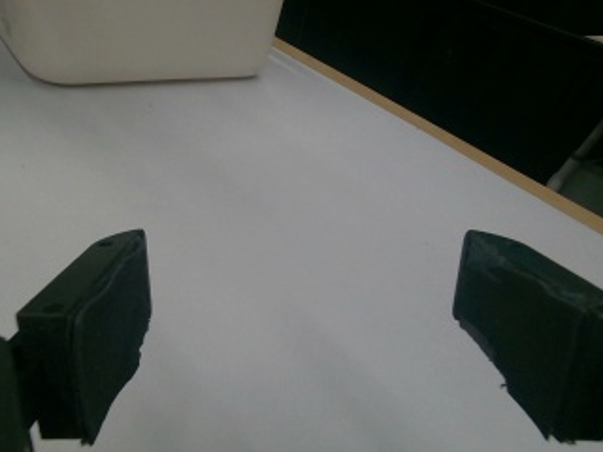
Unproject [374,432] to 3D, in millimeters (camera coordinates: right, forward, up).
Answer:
(30, 172, -86)

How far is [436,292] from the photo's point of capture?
0.254m

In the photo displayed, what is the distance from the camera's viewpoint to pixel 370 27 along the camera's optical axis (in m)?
1.452

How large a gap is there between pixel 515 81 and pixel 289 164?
139.4 centimetres

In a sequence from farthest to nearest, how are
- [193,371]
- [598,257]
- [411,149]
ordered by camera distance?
[411,149] → [598,257] → [193,371]

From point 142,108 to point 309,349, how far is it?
245 millimetres

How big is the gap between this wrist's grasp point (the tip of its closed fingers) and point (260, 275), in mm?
114

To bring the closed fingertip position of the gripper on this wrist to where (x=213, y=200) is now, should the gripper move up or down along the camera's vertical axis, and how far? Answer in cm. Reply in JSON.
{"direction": "up", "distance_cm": 2.3}

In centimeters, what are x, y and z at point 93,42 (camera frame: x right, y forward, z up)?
(-16.4, 30.8, 14.5)

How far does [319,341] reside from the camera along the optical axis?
200 millimetres

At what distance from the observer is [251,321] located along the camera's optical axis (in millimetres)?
197

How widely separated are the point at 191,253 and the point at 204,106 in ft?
0.620

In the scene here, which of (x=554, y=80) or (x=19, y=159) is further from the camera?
(x=554, y=80)

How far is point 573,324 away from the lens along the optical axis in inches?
2.75

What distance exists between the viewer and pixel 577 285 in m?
0.076

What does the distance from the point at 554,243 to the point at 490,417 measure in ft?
0.661

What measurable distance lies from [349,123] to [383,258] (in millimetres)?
202

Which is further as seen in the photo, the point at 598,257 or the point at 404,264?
the point at 598,257

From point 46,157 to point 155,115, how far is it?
0.328 feet

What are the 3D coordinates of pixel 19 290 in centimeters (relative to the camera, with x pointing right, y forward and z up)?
(-12.5, 17.0, -2.9)

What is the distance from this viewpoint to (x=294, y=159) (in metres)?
0.333

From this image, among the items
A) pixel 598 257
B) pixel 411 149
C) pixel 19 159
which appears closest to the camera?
pixel 19 159

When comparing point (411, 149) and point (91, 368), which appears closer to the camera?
point (91, 368)

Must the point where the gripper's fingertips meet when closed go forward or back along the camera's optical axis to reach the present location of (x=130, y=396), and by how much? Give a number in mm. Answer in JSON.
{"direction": "forward", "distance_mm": 40}

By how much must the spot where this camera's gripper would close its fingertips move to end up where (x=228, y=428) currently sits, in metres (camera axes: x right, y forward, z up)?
(-0.027, 0.042, -0.071)

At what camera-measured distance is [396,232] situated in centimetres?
29.3

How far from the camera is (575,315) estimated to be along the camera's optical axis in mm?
69
